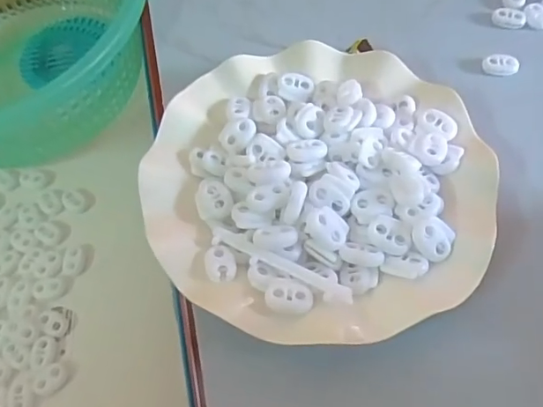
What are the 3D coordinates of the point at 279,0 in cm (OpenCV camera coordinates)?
(0.6, -15.3, 37.2)

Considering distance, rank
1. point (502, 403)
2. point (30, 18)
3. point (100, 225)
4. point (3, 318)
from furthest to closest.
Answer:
point (30, 18) → point (100, 225) → point (3, 318) → point (502, 403)

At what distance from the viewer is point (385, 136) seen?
0.883 ft

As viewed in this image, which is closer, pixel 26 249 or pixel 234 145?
pixel 234 145

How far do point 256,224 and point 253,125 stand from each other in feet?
0.209

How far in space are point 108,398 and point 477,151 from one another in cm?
26.3

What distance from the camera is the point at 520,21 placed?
340 millimetres

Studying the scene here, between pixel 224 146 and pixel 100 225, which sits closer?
pixel 224 146

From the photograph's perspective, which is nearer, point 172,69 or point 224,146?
point 224,146

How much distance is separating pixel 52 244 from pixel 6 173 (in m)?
0.080

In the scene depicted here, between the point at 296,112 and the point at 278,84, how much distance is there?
3.1cm

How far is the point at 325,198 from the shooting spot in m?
0.249

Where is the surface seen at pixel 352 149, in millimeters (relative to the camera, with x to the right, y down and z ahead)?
(43, -29, 262)

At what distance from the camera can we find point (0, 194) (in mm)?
384

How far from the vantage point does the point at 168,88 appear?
13.03 inches

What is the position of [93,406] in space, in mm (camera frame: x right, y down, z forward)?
(-110, 126, 305)

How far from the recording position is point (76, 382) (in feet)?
1.020

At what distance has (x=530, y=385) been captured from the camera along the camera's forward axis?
0.230m

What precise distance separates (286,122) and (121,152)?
17.7 cm

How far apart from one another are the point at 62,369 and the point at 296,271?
0.583 feet

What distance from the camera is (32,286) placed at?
339mm

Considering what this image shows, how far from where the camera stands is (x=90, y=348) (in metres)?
0.321

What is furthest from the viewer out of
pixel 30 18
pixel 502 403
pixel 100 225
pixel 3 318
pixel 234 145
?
pixel 30 18
